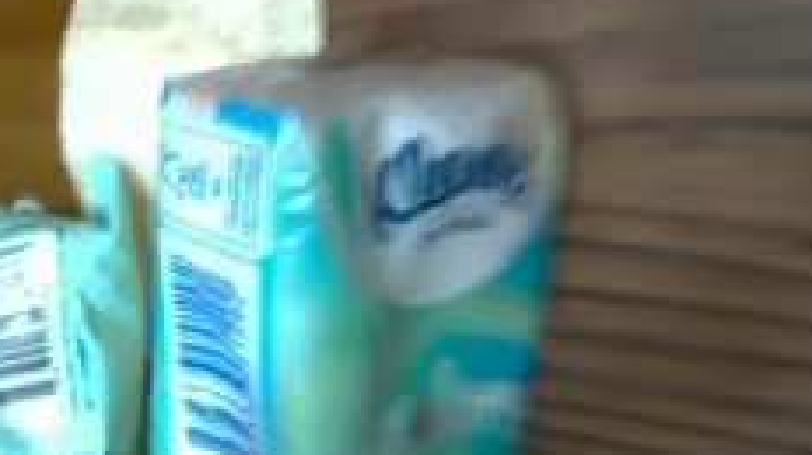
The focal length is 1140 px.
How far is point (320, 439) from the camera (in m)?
0.118
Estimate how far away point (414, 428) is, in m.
0.131
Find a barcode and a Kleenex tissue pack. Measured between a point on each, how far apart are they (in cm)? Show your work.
Barcode: pixel (12, 271), depth ≈ 17.4 cm
Kleenex tissue pack: pixel (362, 180), depth ≈ 11.6 cm
Gap across the image ≈ 5.0 cm
Depth gap = 17.4 - 11.6 = 5.8 cm
Distance = √(gap across the image² + depth gap²) = √(5.0² + 5.8²) = 7.7 cm
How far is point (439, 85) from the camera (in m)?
0.131
